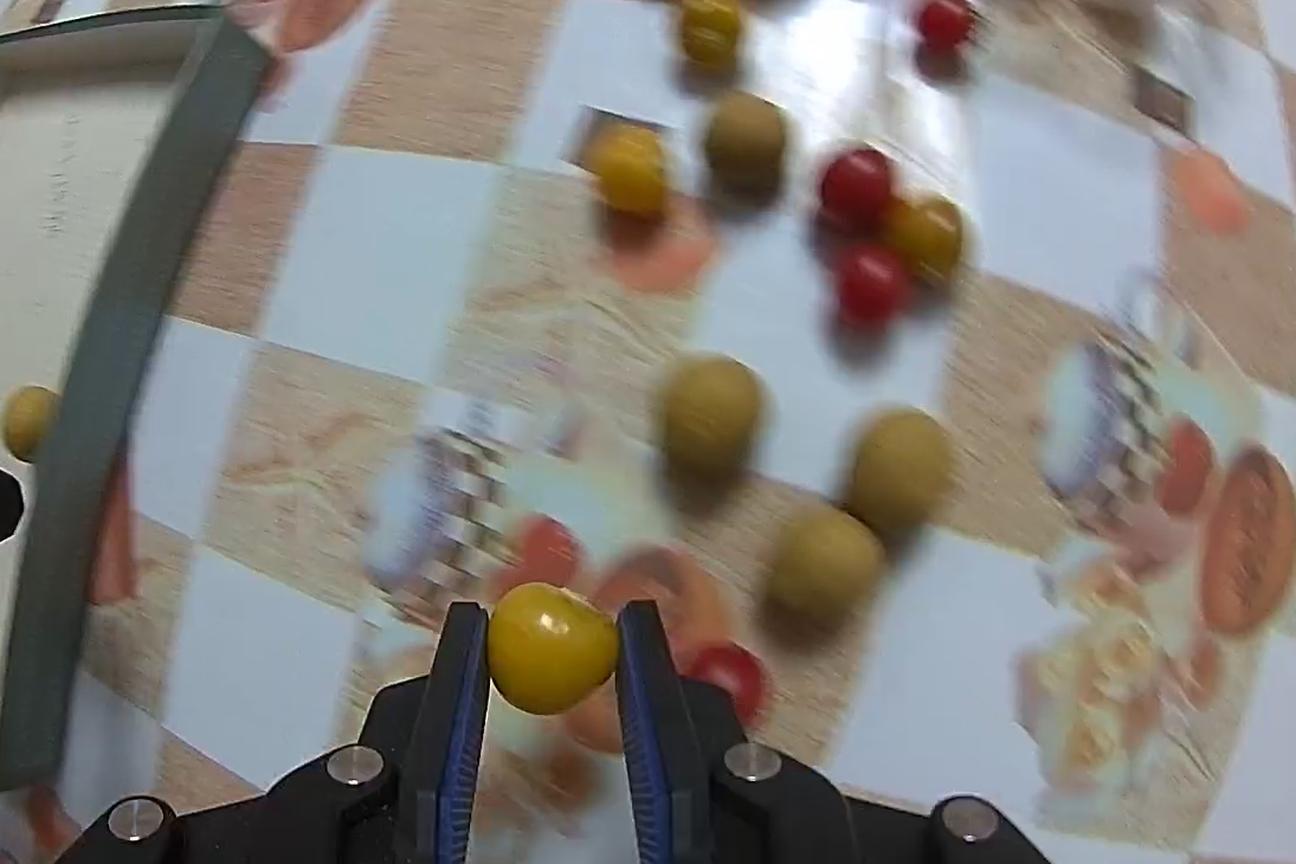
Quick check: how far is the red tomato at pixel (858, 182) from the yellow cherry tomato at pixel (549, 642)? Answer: Roughly 12.5 cm in a straight line.
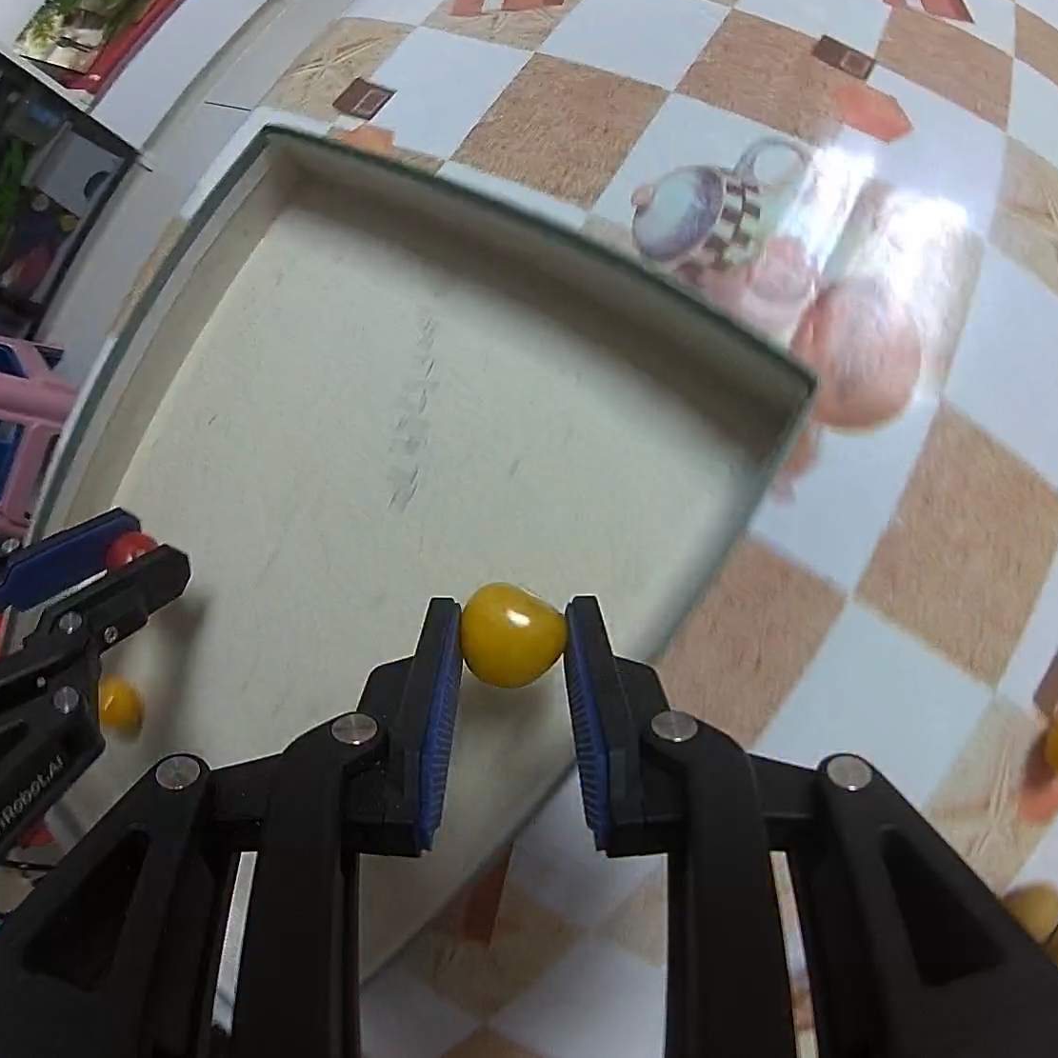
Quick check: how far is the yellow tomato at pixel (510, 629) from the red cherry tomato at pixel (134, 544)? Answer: Roughly 13.2 cm in a straight line.
